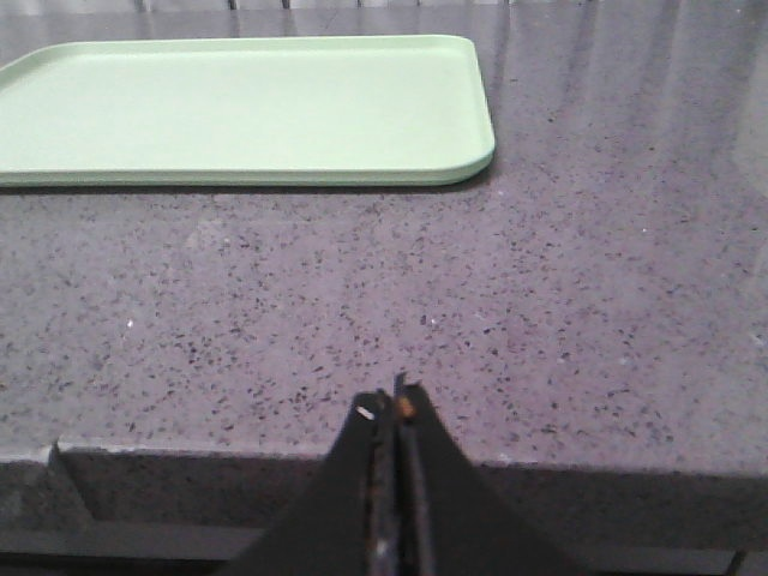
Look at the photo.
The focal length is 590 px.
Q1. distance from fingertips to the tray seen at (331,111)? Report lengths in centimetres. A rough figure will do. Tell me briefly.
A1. My estimate: 32 centimetres.

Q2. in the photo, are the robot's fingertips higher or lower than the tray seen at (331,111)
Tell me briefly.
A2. The robot's fingertips are lower in the photo.

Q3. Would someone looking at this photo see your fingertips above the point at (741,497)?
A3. Yes.

